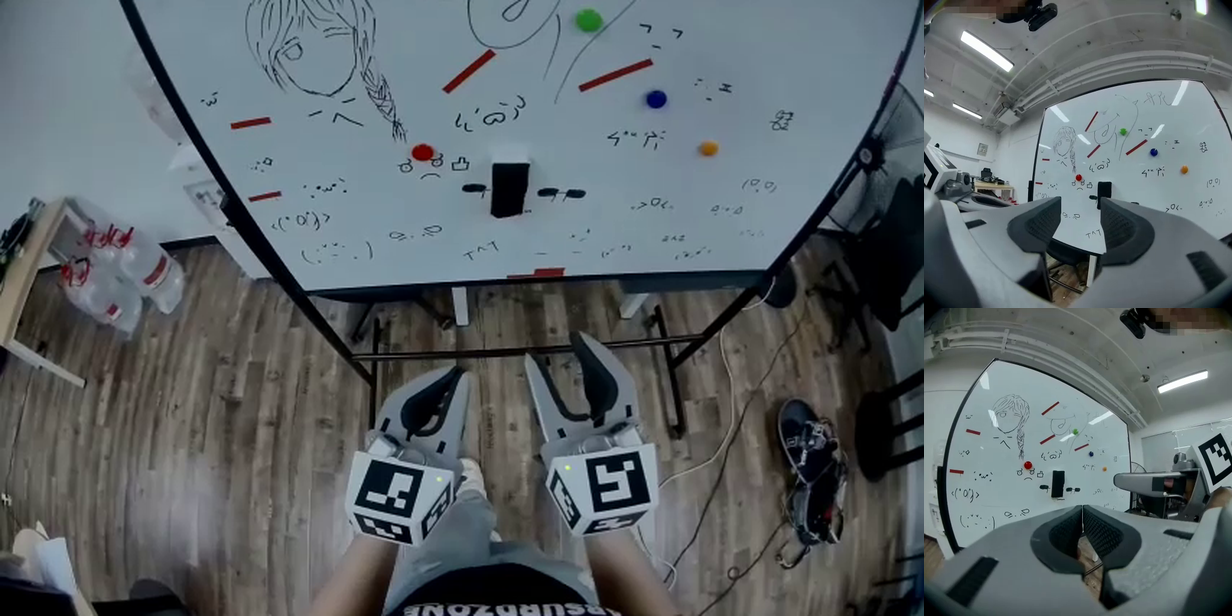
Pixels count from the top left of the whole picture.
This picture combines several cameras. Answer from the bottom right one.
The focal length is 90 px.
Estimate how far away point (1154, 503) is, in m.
0.122
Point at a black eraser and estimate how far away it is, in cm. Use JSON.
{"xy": [1058, 484], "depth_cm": 36.8}
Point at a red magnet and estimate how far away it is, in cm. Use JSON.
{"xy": [1027, 465], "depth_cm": 31.1}
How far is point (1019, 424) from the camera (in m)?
0.308
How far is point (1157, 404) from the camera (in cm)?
204.5
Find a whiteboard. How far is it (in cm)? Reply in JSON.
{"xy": [1001, 502], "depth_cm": 24.7}
